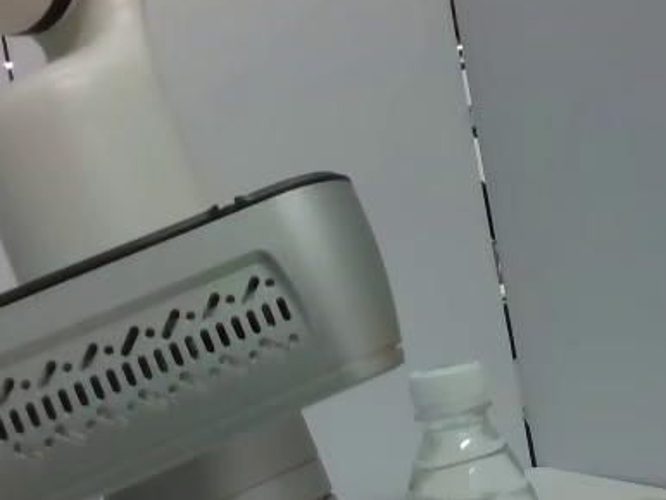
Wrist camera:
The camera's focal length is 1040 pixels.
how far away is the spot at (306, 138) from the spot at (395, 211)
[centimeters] 10.7 cm
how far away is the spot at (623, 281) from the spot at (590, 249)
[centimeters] 4.6 cm
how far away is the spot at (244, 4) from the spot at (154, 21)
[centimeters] 8.0 cm
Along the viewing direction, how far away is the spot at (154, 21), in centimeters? 91.7 cm
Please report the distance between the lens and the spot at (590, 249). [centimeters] 86.9 cm
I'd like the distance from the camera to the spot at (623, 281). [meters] 0.837 m
